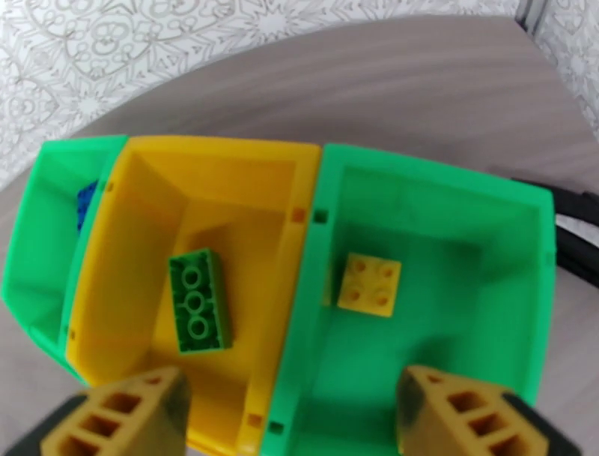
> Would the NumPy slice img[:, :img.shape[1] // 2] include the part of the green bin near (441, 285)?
No
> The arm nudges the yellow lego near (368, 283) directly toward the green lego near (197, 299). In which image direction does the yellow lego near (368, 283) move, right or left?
Left
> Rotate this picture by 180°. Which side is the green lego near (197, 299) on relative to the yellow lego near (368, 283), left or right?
Right
